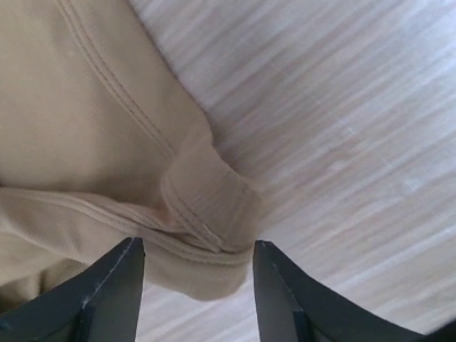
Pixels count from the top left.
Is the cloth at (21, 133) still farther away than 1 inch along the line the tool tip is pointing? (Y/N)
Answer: Y.
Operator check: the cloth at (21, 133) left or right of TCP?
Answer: Hmm, left.
